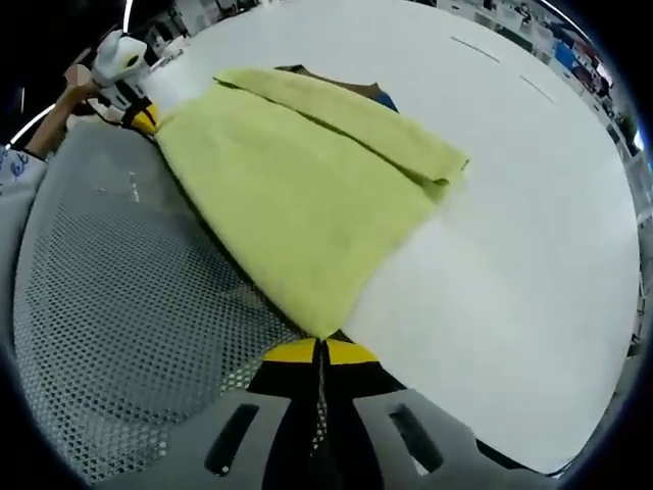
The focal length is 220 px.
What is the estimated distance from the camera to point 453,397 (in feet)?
0.306

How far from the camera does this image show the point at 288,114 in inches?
6.91

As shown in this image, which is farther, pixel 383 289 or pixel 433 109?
pixel 433 109

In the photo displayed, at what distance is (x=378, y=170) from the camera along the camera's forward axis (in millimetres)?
142

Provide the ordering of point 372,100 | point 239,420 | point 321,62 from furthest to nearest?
point 321,62 → point 372,100 → point 239,420

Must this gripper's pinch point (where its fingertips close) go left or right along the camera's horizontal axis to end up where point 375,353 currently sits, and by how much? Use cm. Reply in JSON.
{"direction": "right", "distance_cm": 2.0}

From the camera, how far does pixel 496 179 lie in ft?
0.431

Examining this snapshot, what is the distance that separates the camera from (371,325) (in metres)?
0.118

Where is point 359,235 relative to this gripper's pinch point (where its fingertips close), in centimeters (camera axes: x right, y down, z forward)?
(1.1, -6.2, 0.1)

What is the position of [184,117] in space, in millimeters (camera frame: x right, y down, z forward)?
(-186, -173, 209)

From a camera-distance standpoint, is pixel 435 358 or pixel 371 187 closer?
pixel 435 358

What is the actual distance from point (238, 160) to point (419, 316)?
0.586 feet

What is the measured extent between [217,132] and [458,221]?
23.0 centimetres

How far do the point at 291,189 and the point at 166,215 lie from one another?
0.143 metres

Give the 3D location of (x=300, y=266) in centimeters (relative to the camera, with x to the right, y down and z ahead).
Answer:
(-1.3, 1.2, 12.9)

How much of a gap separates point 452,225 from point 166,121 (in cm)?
37.3

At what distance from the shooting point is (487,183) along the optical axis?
0.433 ft

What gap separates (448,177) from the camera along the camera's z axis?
5.10 inches

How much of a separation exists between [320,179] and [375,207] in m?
0.043

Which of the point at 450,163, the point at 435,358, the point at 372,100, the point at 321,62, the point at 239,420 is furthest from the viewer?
the point at 321,62

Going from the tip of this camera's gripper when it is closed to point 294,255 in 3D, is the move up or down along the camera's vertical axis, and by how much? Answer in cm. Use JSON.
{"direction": "up", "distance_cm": 5.0}

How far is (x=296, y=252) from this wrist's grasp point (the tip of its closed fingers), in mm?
58

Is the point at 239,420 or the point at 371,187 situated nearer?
the point at 239,420

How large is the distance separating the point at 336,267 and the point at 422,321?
6.2 cm

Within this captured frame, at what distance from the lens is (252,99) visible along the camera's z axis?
0.645 ft

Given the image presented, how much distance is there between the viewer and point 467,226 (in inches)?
4.94

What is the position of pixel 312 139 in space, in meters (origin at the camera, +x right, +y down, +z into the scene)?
(-0.008, -0.086, 0.159)
